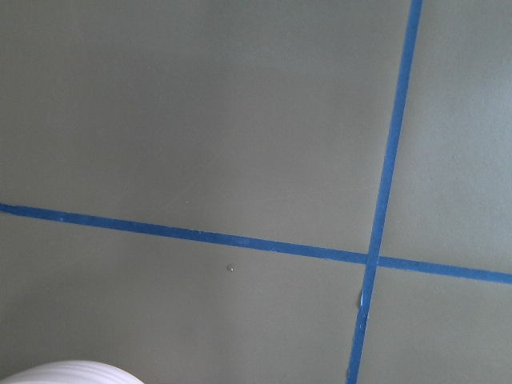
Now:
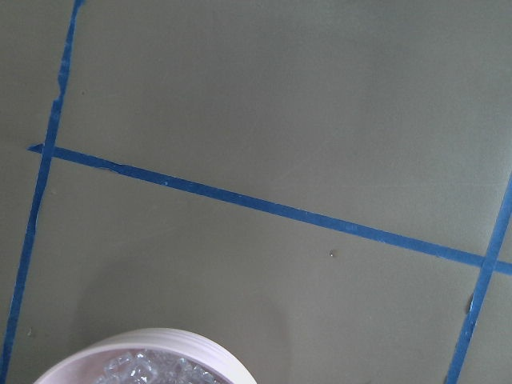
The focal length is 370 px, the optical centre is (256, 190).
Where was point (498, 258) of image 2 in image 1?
[379, 254]
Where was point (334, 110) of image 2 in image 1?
[214, 134]
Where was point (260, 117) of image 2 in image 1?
[145, 146]
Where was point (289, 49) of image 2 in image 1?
[164, 80]
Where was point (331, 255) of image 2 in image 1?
[228, 270]
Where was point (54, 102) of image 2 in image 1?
out of view
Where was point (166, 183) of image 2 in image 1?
[61, 219]
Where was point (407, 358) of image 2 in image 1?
[310, 356]
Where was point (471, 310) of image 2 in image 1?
[362, 304]
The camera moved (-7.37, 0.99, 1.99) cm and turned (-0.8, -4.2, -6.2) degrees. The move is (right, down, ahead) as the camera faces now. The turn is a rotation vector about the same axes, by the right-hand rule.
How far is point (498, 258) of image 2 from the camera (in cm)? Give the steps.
Same point in image 1: (379, 254)
Lens distortion: small
Without the rotation = (379, 254) rotated by (0.8, 4.2, 6.2) degrees = (402, 265)
Shift in x = 402 - 498 = -96 px
Pixels from centre = 402 - 256 = 146 px
Depth = (focal length · move right - pixels from centre · move ahead) / shift = (370 · (-7.37) - 146 · 1.99) / (-96) = (-2726.9 - 290.54) / (-96) = -3017.44 / (-96) = 31.4 cm
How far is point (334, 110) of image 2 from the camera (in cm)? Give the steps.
Same point in image 1: (214, 134)
Lens distortion: small
Without the rotation = (214, 134) rotated by (0.8, 4.2, 6.2) degrees = (248, 126)
Shift in x = 248 - 334 = -86 px
Pixels from centre = 248 - 256 = -8 px
Depth = (focal length · move right - pixels from centre · move ahead) / shift = (370 · (-7.37) - (-8) · 1.99) / (-86) = (-2726.9 - (-15.92)) / (-86) = -2710.98 / (-86) = 31.5 cm
